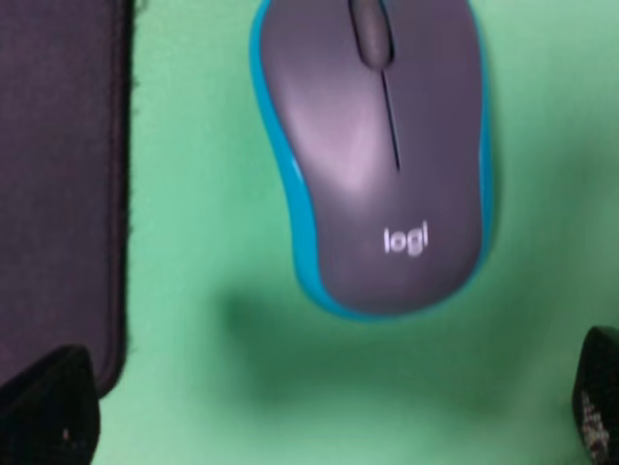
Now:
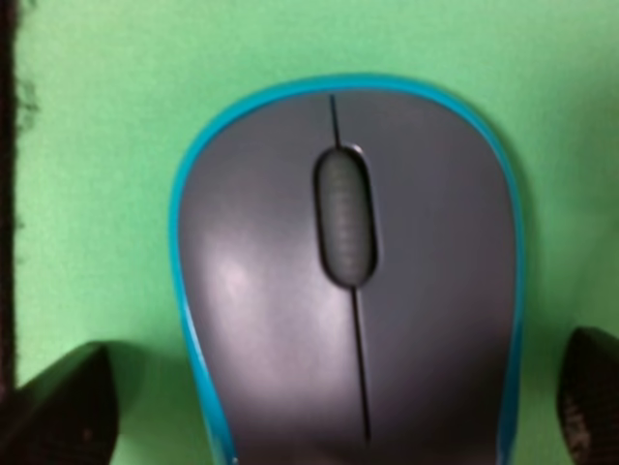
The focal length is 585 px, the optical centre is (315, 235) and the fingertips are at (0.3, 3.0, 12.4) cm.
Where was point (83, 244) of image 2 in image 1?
[184, 93]
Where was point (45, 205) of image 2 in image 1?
[155, 68]
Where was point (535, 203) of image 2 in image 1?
[492, 53]
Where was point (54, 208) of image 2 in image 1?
[161, 69]
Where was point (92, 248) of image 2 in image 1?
[190, 96]
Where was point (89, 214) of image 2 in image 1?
[187, 71]
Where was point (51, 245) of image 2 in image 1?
[160, 96]
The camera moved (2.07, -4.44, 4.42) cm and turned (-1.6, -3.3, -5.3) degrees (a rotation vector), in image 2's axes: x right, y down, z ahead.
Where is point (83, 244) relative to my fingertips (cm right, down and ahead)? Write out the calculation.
Match in image 1: (184, 93)
Lens distortion: small
Corrected for the turn = (184, 93) rotated by (1.6, 3.3, 5.3) degrees = (232, 67)
Parallax in y = 67 - 244 = -177 px
Pixels from centre = 67 - 235 = -168 px
Depth = (focal length * move down - pixels from centre * move ahead) / parallax = (585 * (-4.44) - (-168) * 4.42) / (-177) = (-2597.4 - (-742.56)) / (-177) = -1854.84 / (-177) = 10.5 cm
Right of the camera = (x - centre x) * depth / focal length = (83 - 315) * 10.5 / 585 = -4.2 cm
Down from the camera = (y - centre y) * depth / focal length = (244 - 235) * 10.5 / 585 = 0.2 cm
From the fingertips = (right, down, depth) - fingertips = (-4.2, 0.2, 10.5) - (0.3, 3.0, 12.4) = (-4.5, -2.8, -1.9) cm
Between the fingers? no
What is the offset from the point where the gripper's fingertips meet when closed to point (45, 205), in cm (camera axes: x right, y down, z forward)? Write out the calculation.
Match in image 1: (155, 68)
Lens distortion: small
Corrected for the turn = (155, 68) rotated by (1.6, 3.3, 5.3) degrees = (206, 40)
Parallax in y = 40 - 205 = -165 px
Pixels from centre = 40 - 235 = -195 px
Depth = (focal length * move down - pixels from centre * move ahead) / parallax = (585 * (-4.44) - (-195) * 4.42) / (-165) = (-2597.4 - (-861.9)) / (-165) = -1735.5 / (-165) = 10.5 cm
Right of the camera = (x - centre x) * depth / focal length = (45 - 315) * 10.5 / 585 = -4.8 cm
Down from the camera = (y - centre y) * depth / focal length = (205 - 235) * 10.5 / 585 = -0.5 cm
From the fingertips = (right, down, depth) - fingertips = (-4.8, -0.5, 10.5) - (0.3, 3.0, 12.4) = (-5.1, -3.5, -1.9) cm
Between the fingers? no
